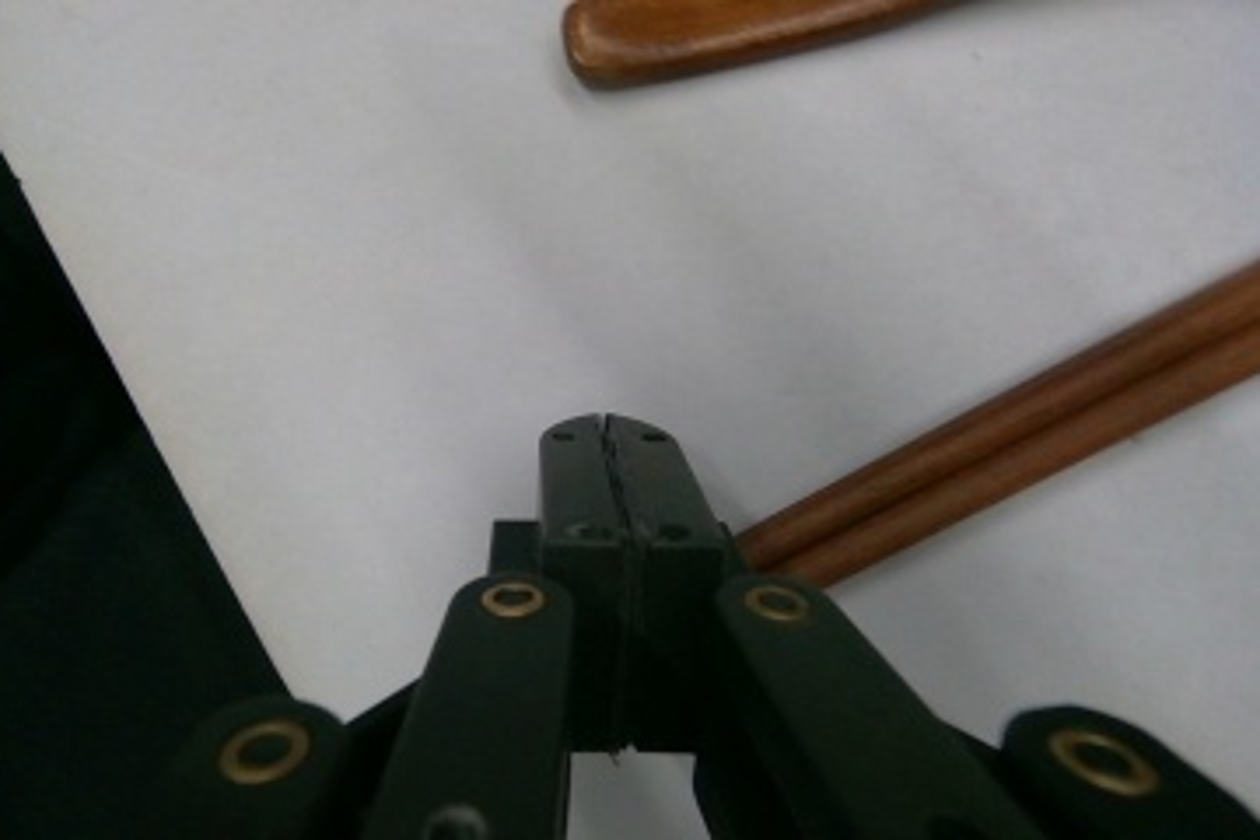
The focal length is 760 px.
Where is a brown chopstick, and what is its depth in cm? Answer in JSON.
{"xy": [1181, 355], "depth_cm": 10.6}
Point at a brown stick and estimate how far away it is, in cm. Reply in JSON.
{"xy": [1219, 309], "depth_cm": 10.6}
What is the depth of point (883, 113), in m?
0.123
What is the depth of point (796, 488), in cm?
10.8
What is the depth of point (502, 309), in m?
0.120
